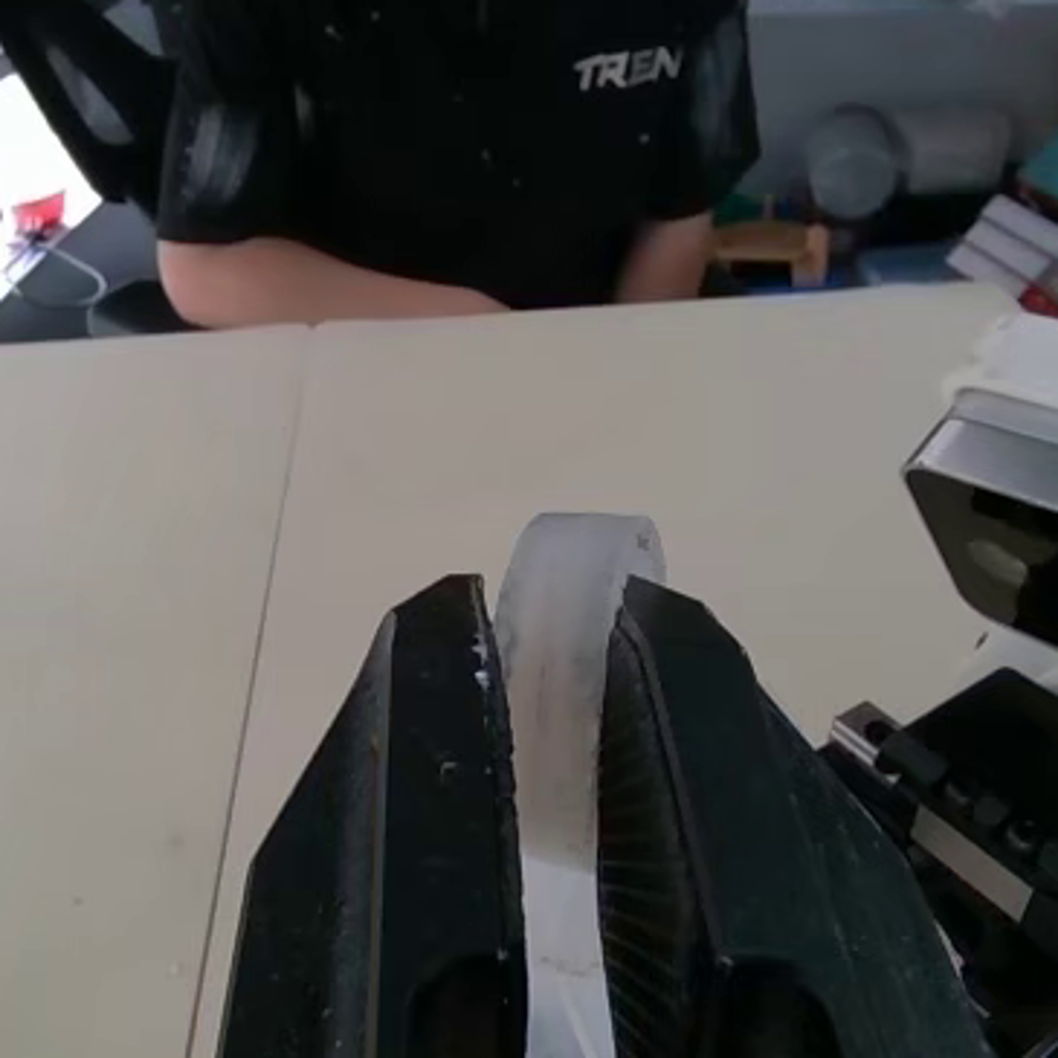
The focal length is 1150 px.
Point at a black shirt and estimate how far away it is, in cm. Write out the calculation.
Pixel: (465, 56)
Edges: (181, 65), (746, 65)
Size in pixels = 746 - 181 = 565 px
Actual size ≈ 41.9 cm
Distance = focal length * actual size / size in pixels = 1150 * 41.9 / 565 = 85.3 cm
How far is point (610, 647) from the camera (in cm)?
9.0
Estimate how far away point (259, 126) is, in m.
0.819
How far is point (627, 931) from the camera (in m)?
0.075
